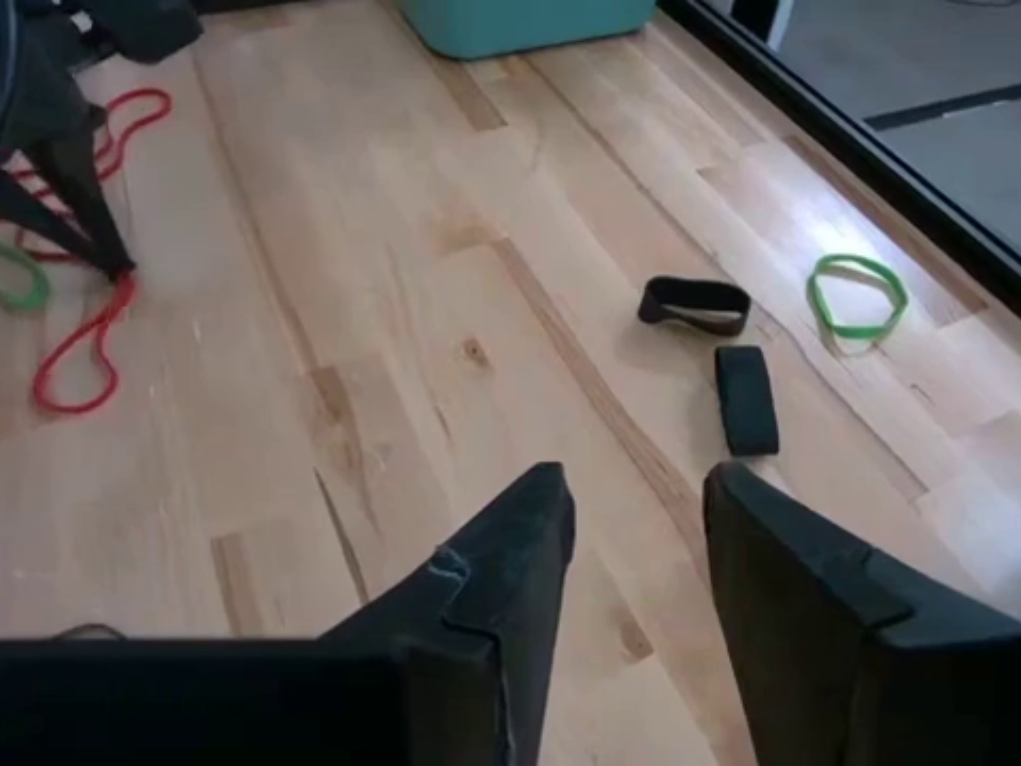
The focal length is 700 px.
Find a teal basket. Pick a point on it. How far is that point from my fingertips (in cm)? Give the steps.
Where the fingertips would meet: at (648, 494), depth ≈ 10.9 cm
Teal basket: at (469, 30), depth ≈ 46.2 cm
Forward = object depth - fingertip depth = 46.2 - 10.9 = 35.3 cm
Right of the fingertips ≈ -8.6 cm
Down from the fingertips ≈ -24.9 cm
Straight-line distance = √(forward² + right² + down²) = √(35.3² + (-8.6)² + (-24.9)²) = 44.0 cm
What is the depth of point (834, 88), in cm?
219.8
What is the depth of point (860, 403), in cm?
32.8
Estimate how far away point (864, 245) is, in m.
0.399
